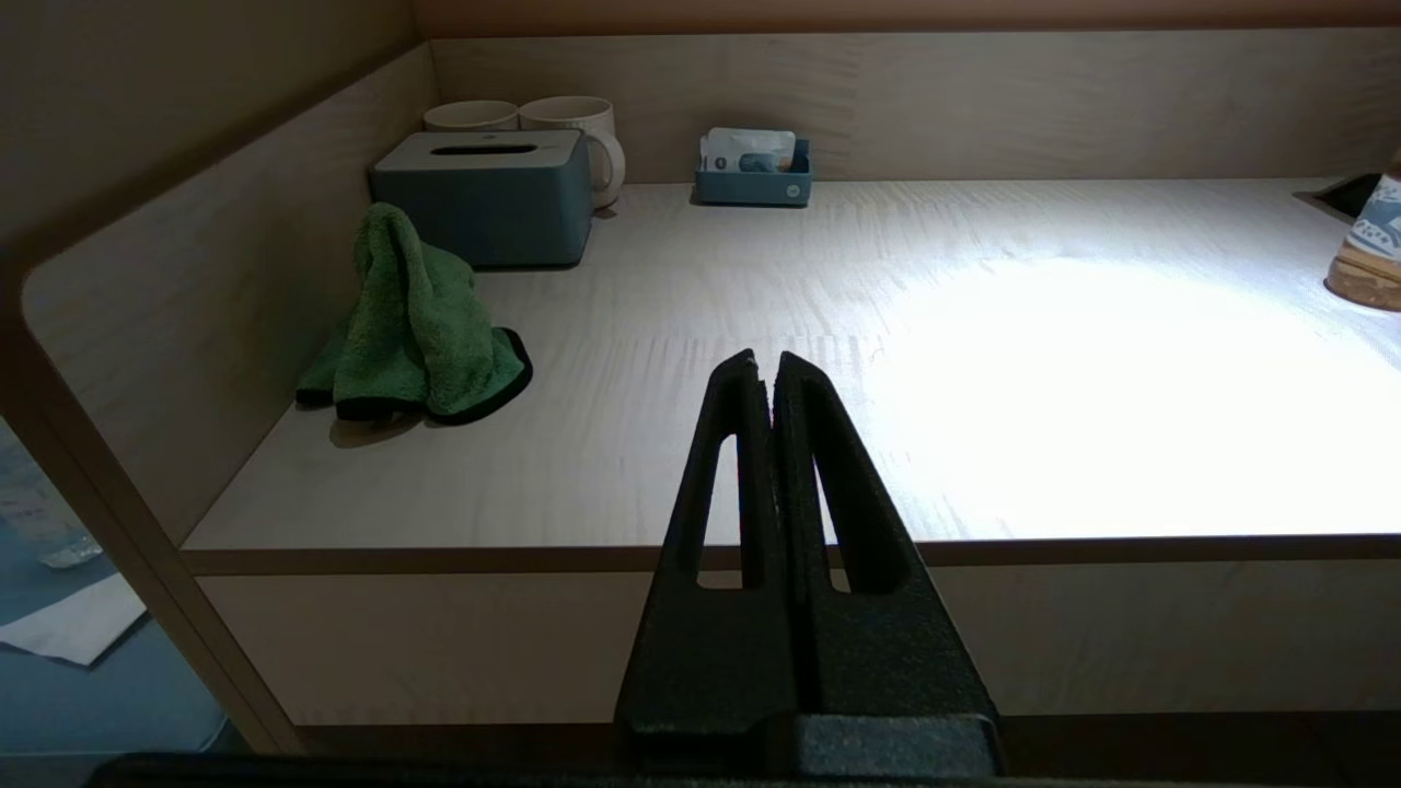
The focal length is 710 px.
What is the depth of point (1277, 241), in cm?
64.4
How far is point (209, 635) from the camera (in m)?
0.40
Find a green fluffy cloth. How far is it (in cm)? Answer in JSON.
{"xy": [416, 357], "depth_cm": 44.5}
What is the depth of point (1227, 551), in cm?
36.3
